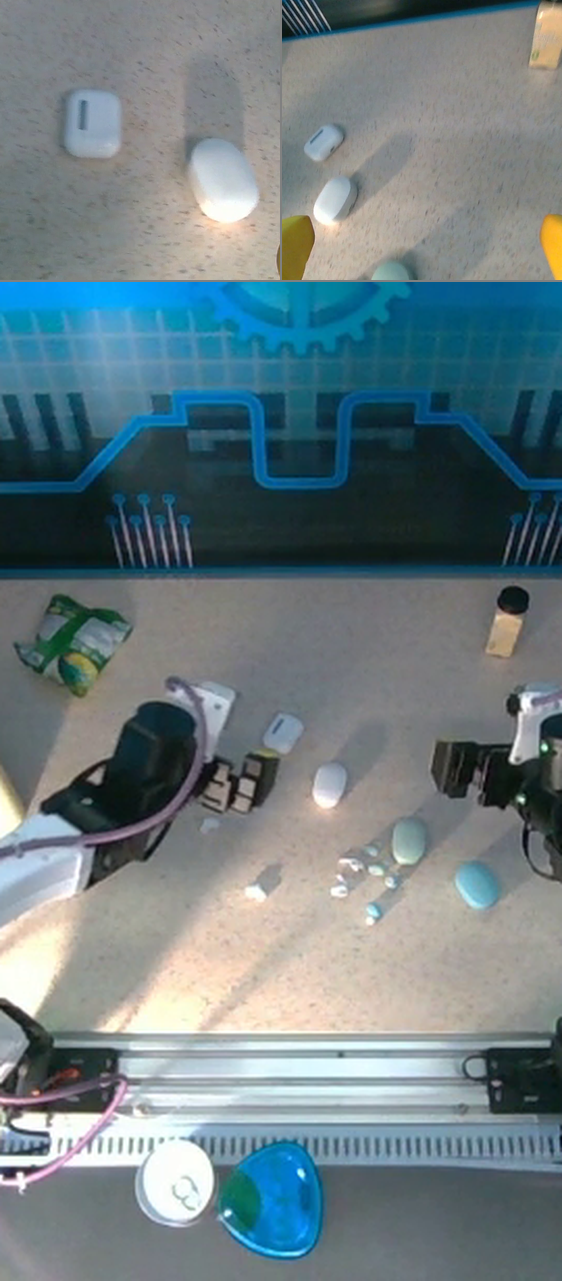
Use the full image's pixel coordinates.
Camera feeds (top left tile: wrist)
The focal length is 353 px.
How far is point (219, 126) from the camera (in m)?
0.297
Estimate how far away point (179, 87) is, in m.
0.316
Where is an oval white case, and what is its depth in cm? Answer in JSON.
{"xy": [222, 179], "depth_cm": 24.3}
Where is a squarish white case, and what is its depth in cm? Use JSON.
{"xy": [92, 123], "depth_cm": 26.9}
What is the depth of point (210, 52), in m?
0.340
